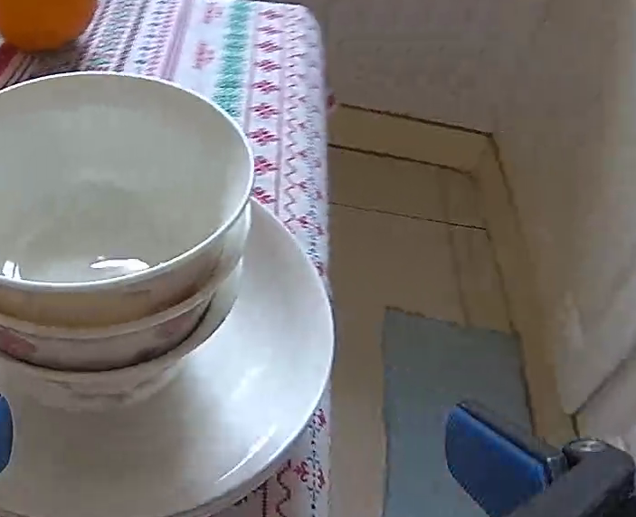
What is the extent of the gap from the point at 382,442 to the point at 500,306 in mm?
369

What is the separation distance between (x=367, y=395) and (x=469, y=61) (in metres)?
0.651

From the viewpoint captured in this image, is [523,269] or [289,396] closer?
[289,396]

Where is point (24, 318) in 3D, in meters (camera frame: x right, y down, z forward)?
(-0.080, 0.017, 0.172)

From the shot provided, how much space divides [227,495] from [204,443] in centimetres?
2.8

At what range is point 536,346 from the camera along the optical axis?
1043 mm

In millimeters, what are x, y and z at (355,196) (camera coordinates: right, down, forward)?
(72, -115, 1264)

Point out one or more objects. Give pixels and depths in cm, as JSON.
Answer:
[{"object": "plates", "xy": [283, 349], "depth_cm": 27.7}]

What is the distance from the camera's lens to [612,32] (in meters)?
0.898

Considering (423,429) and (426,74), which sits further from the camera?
(426,74)

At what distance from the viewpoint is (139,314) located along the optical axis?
0.180 metres

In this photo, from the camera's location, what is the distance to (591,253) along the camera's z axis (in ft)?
2.995

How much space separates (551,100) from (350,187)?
0.412 m

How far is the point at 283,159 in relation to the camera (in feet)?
1.326

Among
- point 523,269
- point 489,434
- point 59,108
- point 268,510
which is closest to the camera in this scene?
point 489,434

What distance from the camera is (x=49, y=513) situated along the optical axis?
18.9 cm

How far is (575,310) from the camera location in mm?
935

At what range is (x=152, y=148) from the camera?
23.4 cm
